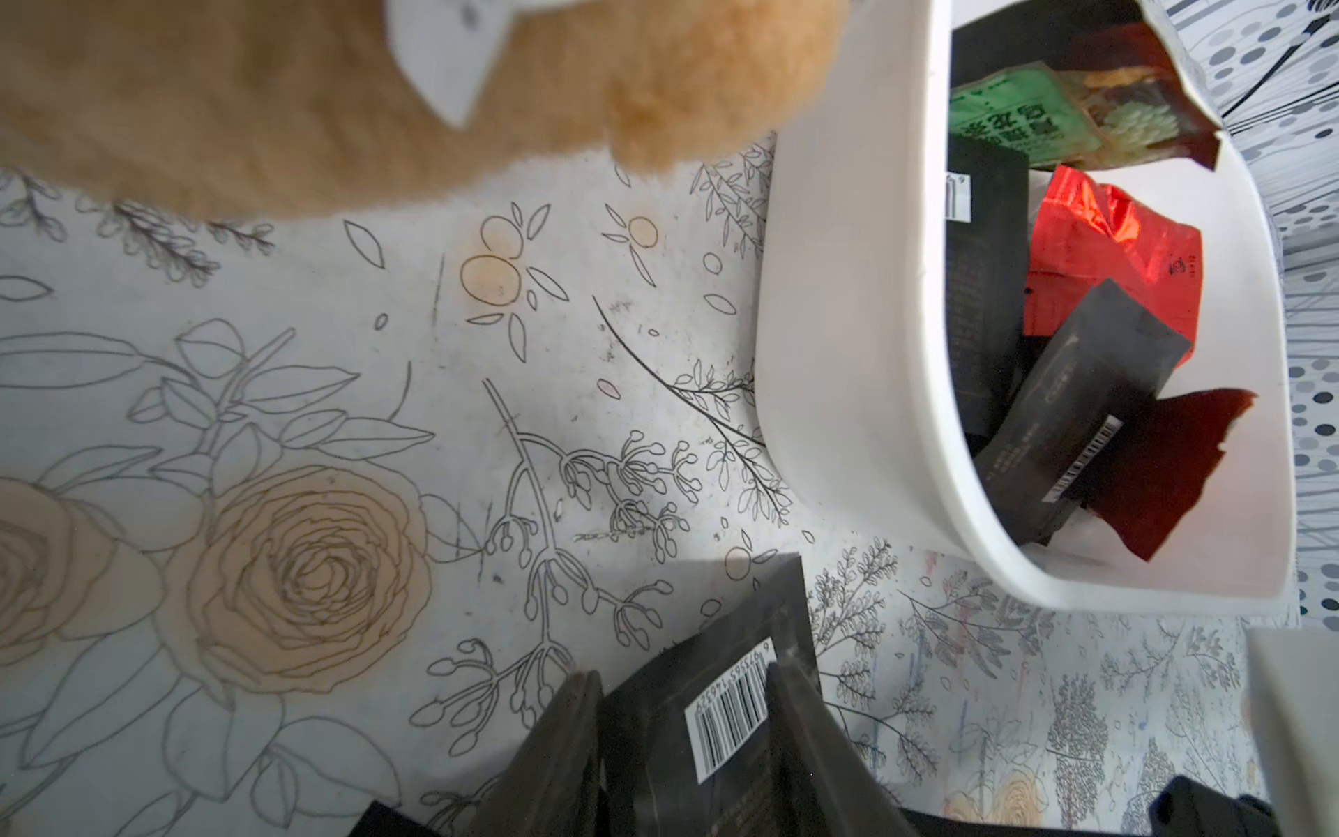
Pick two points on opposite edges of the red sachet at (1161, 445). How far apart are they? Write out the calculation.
Physical span ≈ 3.0 cm
Edges: (1135, 424), (1205, 482)
Span in the image = √((1205 - 1135)² + (482 - 424)²) = 91 px
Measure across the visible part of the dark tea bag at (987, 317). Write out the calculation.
Physical span ≈ 8.7 cm
Edges: (987, 143), (987, 438)
Span in the image = 438 - 143 = 295 px
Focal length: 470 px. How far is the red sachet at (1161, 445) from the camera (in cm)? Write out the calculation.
Depth = focal length · physical span / span in the image = 470 · 3.0 / 91 = 15.5 cm
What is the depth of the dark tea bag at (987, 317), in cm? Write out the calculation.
Depth = focal length · physical span / span in the image = 470 · 8.7 / 295 = 13.9 cm
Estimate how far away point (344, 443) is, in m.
0.091
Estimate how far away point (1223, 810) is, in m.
0.113
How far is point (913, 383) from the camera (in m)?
0.078
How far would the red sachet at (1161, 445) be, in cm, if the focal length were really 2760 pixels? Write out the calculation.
Depth = focal length · physical span / span in the image = 2760 · 3.0 / 91 = 91.0 cm
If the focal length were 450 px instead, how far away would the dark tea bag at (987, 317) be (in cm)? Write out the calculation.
Depth = focal length · physical span / span in the image = 450 · 8.7 / 295 = 13.3 cm
